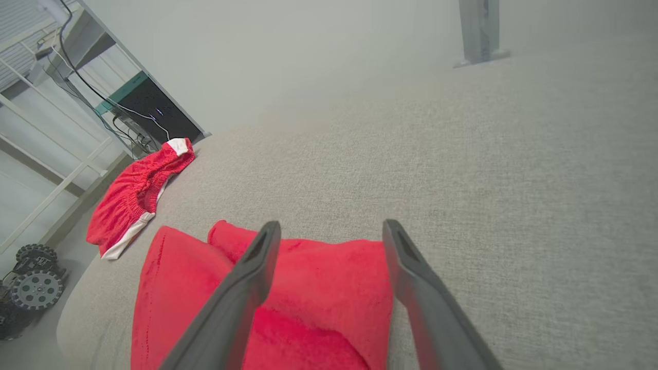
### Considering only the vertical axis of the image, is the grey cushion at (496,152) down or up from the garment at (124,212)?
Up.

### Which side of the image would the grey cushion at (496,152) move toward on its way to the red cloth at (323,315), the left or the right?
Left.

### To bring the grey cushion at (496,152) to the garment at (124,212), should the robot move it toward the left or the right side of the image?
Left.

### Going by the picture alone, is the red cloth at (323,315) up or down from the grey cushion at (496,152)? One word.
Down.

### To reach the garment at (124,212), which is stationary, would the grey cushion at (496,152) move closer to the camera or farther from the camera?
Farther.

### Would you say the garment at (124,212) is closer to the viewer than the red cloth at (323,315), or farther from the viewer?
Farther.

